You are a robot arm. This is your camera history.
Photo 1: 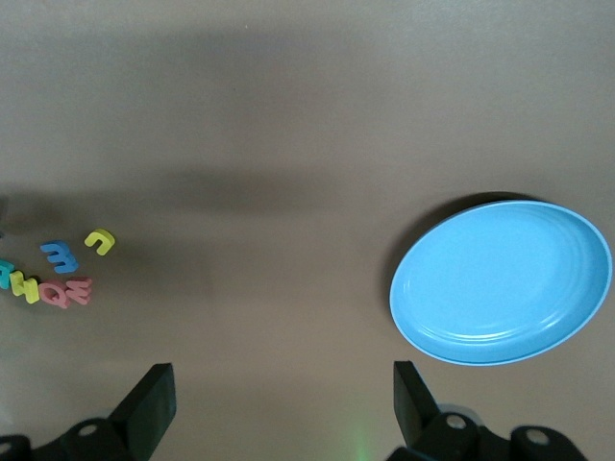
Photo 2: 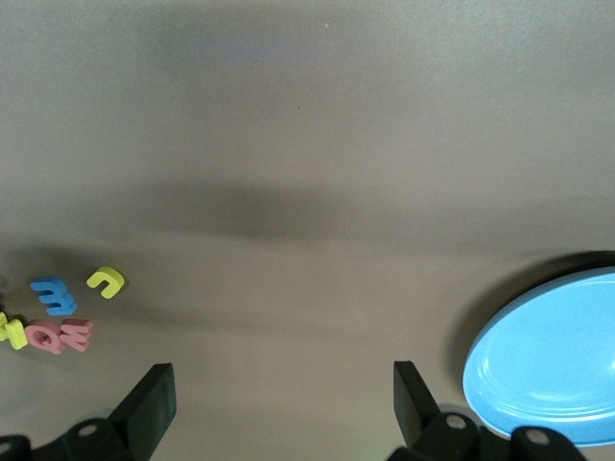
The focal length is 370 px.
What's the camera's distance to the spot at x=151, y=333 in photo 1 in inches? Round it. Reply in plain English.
It's roughly 17 inches from the lens.
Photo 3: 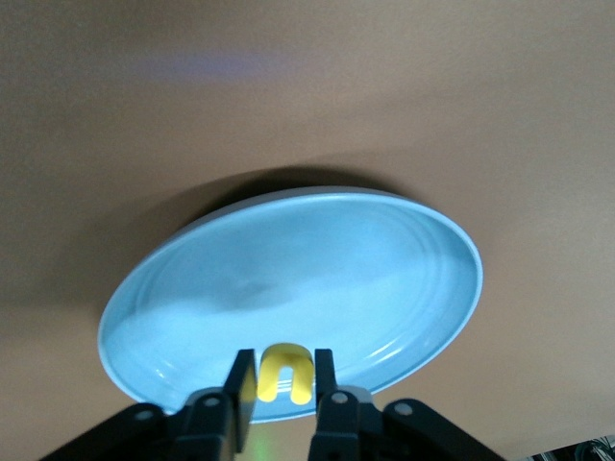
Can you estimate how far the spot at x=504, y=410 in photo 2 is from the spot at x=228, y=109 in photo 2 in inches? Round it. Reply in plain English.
About 13 inches apart.
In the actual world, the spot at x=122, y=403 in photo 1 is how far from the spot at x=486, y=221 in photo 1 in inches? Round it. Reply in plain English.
They're about 12 inches apart.
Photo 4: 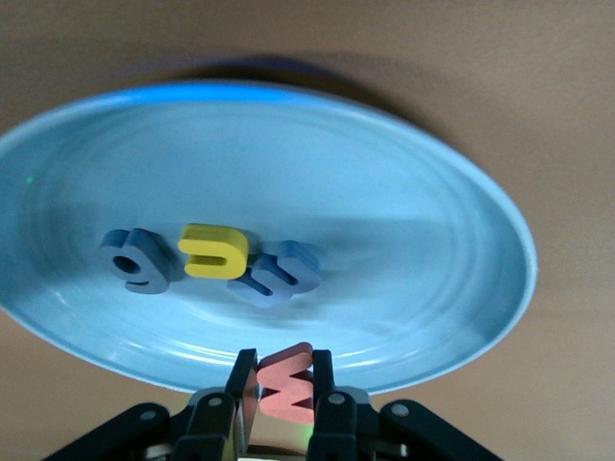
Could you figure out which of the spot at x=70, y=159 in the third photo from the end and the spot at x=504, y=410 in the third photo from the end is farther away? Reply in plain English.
The spot at x=504, y=410 in the third photo from the end, it's more distant.
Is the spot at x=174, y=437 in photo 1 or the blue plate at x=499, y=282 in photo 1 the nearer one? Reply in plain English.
Going with the blue plate at x=499, y=282 in photo 1.
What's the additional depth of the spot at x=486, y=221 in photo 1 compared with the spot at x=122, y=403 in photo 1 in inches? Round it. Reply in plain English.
It's 9 inches farther away.
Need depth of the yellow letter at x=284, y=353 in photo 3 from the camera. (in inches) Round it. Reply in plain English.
The depth is 6 inches.
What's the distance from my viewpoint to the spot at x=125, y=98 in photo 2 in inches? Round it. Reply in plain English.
Depth: 9 inches.
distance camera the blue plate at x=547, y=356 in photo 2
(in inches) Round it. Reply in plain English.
Roughly 12 inches from the viewpoint.
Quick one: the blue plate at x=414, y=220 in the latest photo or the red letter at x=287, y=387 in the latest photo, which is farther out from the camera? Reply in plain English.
The red letter is more distant.
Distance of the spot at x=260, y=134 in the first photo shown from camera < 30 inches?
yes
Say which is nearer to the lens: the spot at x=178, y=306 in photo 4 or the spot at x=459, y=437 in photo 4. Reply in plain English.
It looks like the spot at x=459, y=437 in photo 4 is nearer.
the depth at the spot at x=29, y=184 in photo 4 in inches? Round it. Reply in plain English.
It's roughly 4 inches from the lens.
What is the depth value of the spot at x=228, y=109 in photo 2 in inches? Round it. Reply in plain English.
Depth: 9 inches.
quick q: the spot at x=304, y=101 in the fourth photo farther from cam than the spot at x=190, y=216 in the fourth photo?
no
